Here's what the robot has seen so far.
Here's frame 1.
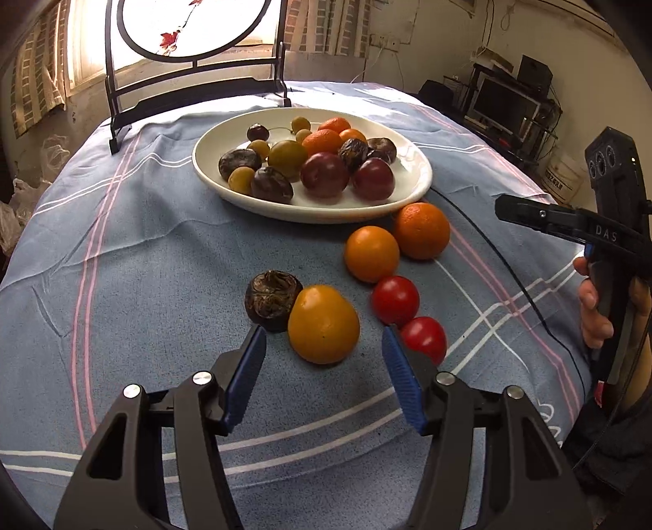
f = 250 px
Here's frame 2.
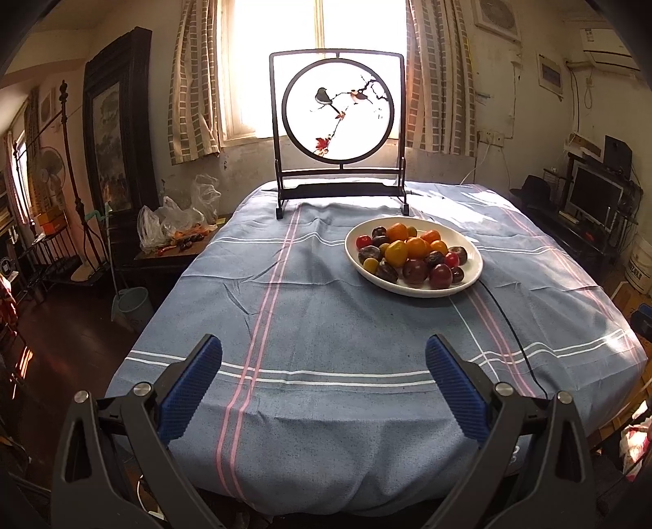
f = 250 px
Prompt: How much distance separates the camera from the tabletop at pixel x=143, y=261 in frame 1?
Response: I'd say 0.161 metres.

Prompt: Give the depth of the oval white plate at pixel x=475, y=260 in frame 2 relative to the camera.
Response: The oval white plate at pixel x=475, y=260 in frame 2 sits about 0.399 metres away.

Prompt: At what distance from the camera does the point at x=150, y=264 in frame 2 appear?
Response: Somewhere near 1.074 metres.

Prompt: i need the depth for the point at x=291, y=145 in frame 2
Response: 1.238 metres from the camera.

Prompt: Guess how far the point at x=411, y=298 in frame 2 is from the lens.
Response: Somewhere near 0.360 metres.

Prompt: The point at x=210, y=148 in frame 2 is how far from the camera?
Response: Approximately 1.061 metres.

